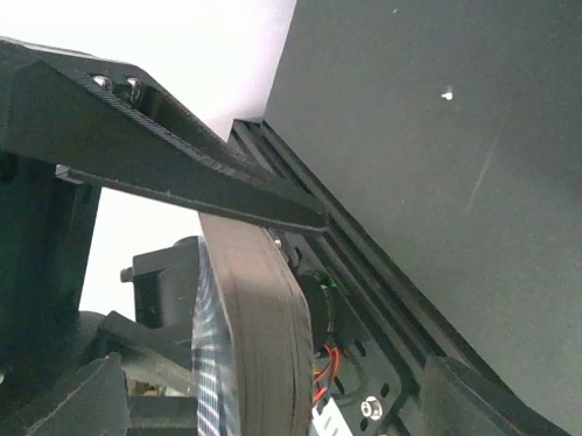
Work out how far the spot at pixel (119, 345) is from the camera's viewpoint.
15.1 centimetres
From where this photo was taken, how far away is the spot at pixel (214, 230)?
9.4 centimetres
Kindly provide the distance between the spot at pixel (131, 231) and the spot at pixel (219, 198).
54.7 centimetres
is the spot at pixel (219, 198) further away than 16 centimetres from cam
Answer yes or no.
no
What is the direct line distance between the spot at pixel (119, 345) and the spot at pixel (279, 203)?
8.6 centimetres
